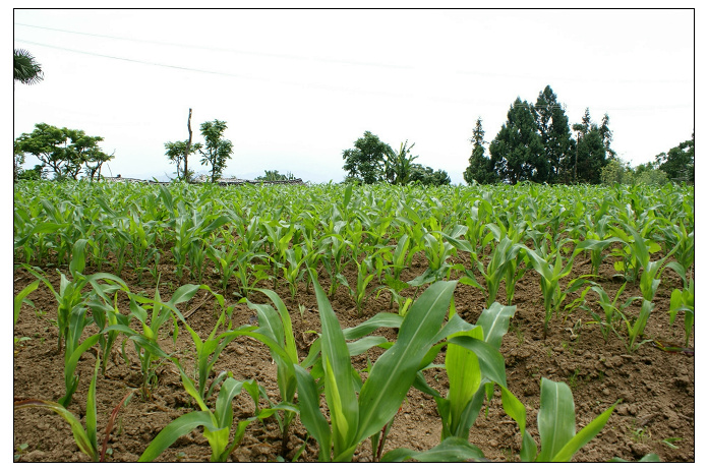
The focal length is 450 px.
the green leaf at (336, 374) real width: 44 millimeters.
